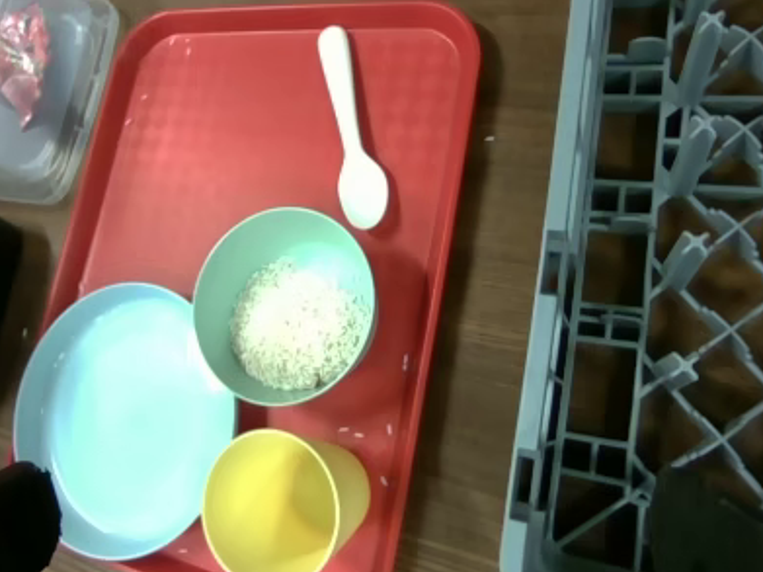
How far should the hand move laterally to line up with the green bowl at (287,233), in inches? 1.6 inches left
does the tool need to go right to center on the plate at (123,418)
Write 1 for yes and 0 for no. 0
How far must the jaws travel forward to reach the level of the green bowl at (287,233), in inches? Roughly 11.9 inches
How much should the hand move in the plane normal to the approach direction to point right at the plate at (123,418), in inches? 6.3 inches left; 8.4 inches down
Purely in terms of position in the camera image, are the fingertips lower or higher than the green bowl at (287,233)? Lower
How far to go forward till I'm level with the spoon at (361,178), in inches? Roughly 13.0 inches
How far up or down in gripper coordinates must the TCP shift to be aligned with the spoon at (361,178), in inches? 2.0 inches down
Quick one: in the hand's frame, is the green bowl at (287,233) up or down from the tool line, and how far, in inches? 3.1 inches down
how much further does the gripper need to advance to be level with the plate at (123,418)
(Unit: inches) Roughly 11.3 inches
